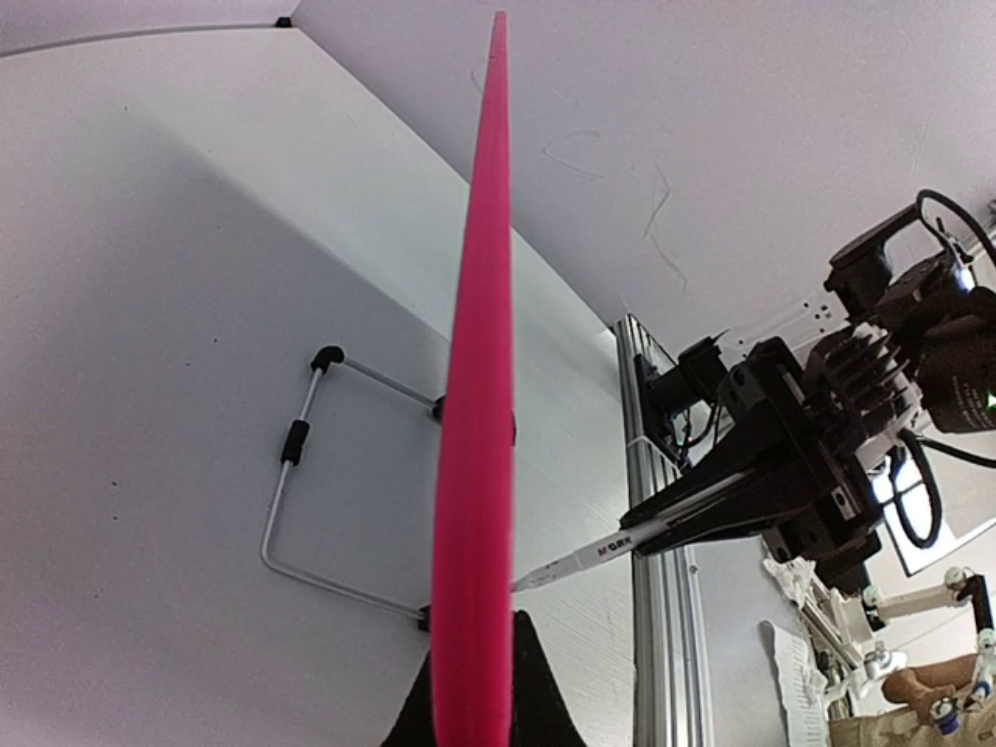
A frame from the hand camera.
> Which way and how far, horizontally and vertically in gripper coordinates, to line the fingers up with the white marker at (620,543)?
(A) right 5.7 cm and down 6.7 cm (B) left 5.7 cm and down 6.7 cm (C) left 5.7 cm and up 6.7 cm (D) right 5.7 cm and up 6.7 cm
A
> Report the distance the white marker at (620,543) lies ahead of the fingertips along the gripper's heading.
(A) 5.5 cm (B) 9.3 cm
B
